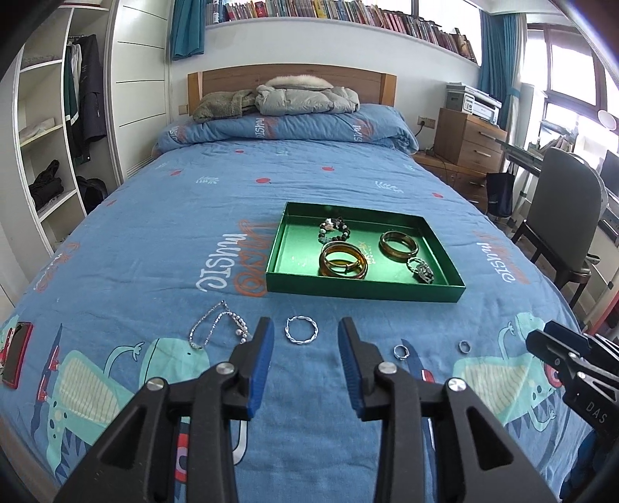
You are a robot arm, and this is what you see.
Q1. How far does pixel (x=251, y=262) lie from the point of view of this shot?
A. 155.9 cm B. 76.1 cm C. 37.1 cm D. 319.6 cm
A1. C

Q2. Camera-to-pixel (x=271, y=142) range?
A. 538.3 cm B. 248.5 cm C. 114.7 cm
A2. C

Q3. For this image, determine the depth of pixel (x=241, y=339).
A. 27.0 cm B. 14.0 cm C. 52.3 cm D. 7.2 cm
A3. A

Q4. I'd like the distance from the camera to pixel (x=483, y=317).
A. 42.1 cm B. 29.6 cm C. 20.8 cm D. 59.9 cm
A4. B

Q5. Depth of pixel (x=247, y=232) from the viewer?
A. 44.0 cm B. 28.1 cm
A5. A

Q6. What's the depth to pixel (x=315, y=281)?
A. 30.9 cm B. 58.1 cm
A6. A

